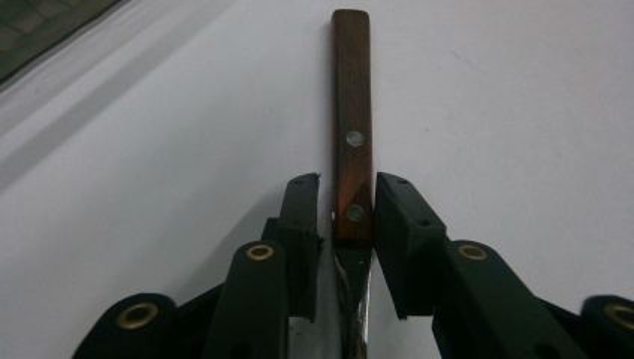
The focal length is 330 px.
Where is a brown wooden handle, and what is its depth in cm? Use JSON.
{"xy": [350, 20], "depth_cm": 11.9}
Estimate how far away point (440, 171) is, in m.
0.12
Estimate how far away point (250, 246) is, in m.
0.07
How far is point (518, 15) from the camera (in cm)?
15.6
